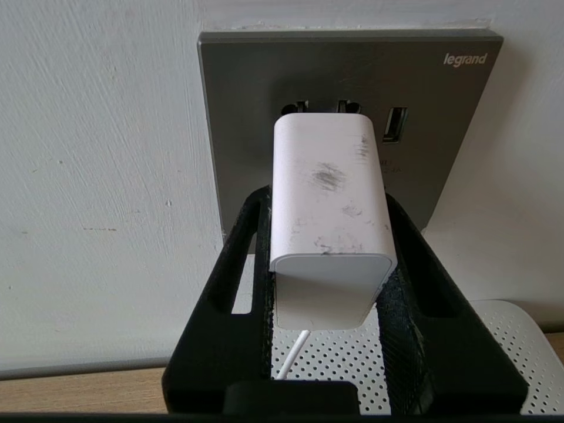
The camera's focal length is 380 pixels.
The distance from the camera to the dark grey wall socket at (439, 147) comes out to 0.133 meters.
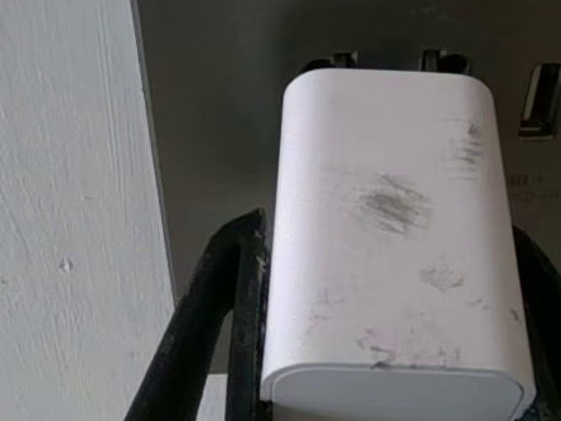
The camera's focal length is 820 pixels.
The distance from the camera to the adapter at (387, 237) comes out to 0.091 meters.
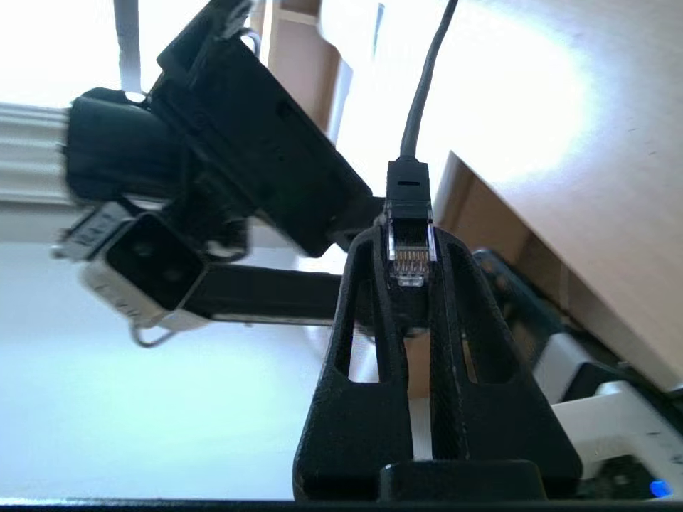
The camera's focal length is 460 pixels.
The distance from the camera to point (676, 456) comes out to 0.399 meters.
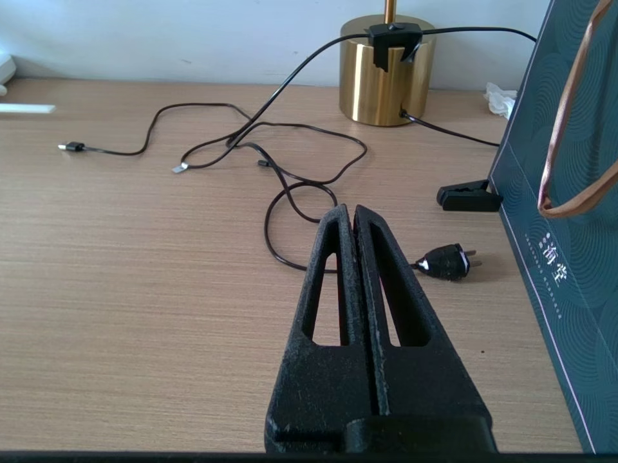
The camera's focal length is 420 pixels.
The distance from the camera to the black clip at (468, 196) comes out to 0.427 meters.
